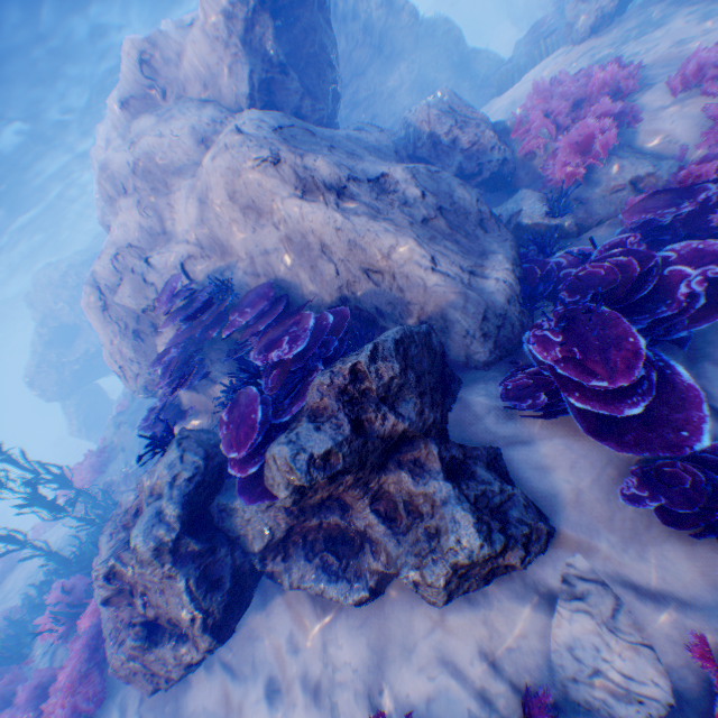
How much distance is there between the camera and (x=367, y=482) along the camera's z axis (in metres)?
3.71

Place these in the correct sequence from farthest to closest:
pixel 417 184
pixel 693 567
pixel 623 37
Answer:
pixel 623 37 > pixel 417 184 > pixel 693 567

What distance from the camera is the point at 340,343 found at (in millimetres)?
4699

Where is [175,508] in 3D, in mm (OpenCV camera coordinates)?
(-2086, 1703, 4082)

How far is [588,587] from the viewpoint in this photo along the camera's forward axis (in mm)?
3000

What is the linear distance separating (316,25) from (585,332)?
936 cm

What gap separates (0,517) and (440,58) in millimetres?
49777

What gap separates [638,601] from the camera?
287 cm

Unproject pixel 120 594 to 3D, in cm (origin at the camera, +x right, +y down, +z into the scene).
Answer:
(-320, 316, 482)

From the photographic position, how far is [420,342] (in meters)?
3.84

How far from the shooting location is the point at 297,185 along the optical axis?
17.5 feet

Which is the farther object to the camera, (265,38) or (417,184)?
(265,38)

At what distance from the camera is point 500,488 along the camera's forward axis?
11.1ft

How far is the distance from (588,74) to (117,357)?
1235cm

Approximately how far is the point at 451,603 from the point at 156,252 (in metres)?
7.47

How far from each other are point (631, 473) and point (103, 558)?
7030 mm

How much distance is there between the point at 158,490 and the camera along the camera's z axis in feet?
14.4

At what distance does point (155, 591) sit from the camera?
4.31 m

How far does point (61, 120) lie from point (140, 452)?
16.5 metres

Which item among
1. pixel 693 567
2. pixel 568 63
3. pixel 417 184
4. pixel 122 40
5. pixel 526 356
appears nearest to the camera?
pixel 693 567

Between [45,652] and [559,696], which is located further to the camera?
[45,652]

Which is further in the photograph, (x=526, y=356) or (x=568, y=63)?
(x=568, y=63)

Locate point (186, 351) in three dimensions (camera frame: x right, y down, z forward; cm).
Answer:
(-290, -12, 604)
